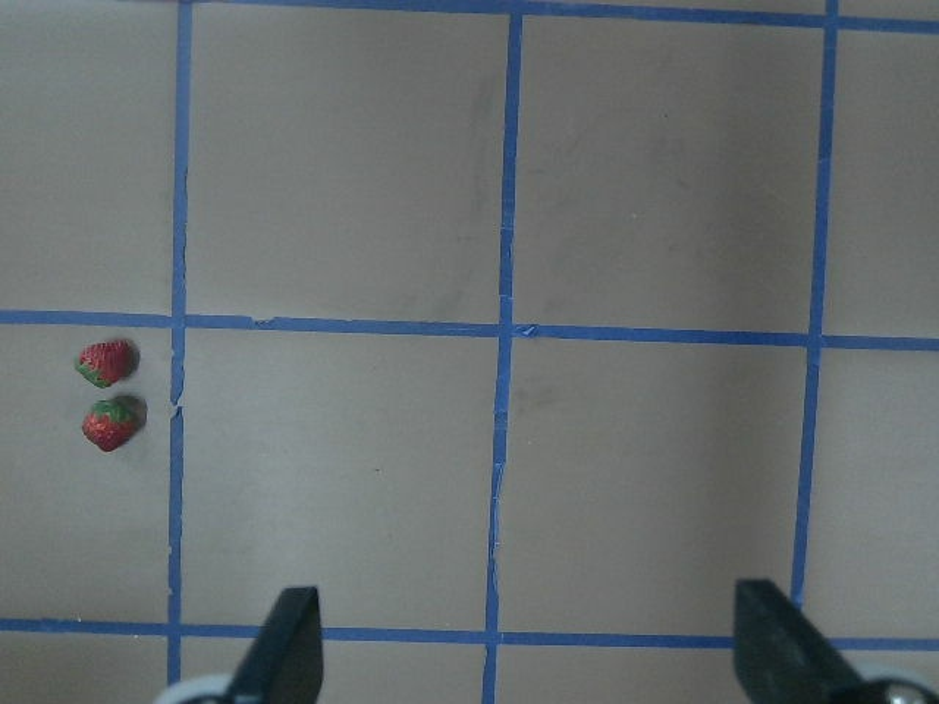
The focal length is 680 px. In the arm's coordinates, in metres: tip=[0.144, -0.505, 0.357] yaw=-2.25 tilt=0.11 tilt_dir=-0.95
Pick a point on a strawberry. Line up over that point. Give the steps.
Strawberry: pixel (103, 363)
Spot straight below the gripper: (479, 433)
Gap right in the picture ≈ -0.265 m
Gap up in the picture ≈ 0.060 m
Picture right, in the arm's axes = (cos(yaw), sin(yaw)) = (cos(-2.25), sin(-2.25)) = (-0.628, -0.778)
Picture up, in the arm's axes = (-sin(yaw), cos(yaw)) = (0.778, -0.628)
Move = gap right · picture right + gap up · picture up = -0.265 · (-0.628, -0.778) + 0.060 · (0.778, -0.628) = (0.213, 0.168) m
New position = tip + move = (0.144, -0.505) + (0.213, 0.168) = (0.357, -0.337) m
Length of the move = √(0.213² + 0.168²) = 0.271 m
Lined up before the move (within 0.02 m)? 0.271 ≥ 0.02, so no
